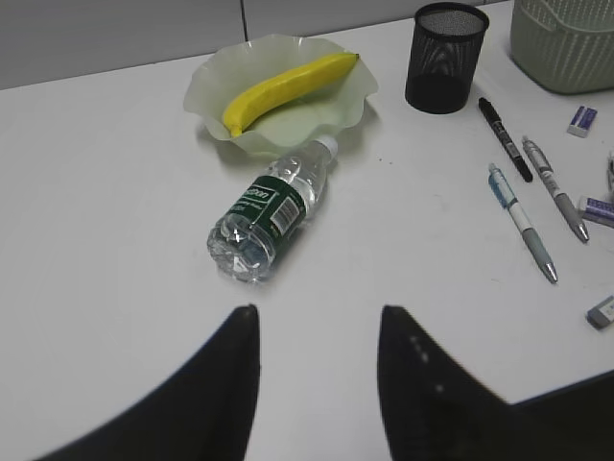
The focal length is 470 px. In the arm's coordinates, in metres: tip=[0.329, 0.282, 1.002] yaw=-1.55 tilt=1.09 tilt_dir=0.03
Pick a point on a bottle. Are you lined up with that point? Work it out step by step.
Bottle: at (272, 211)
Going straight down, the gripper lands: below the image
Error right in the image ≈ -0.035 m
Error up in the image ≈ 0.207 m
Image right, in the arm's axes = (cos(yaw), sin(yaw)) = (cos(-1.55), sin(-1.55)) = (0.021, -1.000)
Image up, in the arm's axes = (-sin(yaw), cos(yaw)) = (1.000, 0.021)
Move = error right * image right + error up * image up = -0.035 * (0.021, -1.000) + 0.207 * (1.000, 0.021) = (0.206, 0.039) m
Target = tip + move = (0.329, 0.282) + (0.206, 0.039) = (0.535, 0.321) m
Length of the move = sqrt(0.206^2 + 0.039^2) = 0.210 m
Lined up (within 0.02 m)? 0.210 >= 0.02, so no
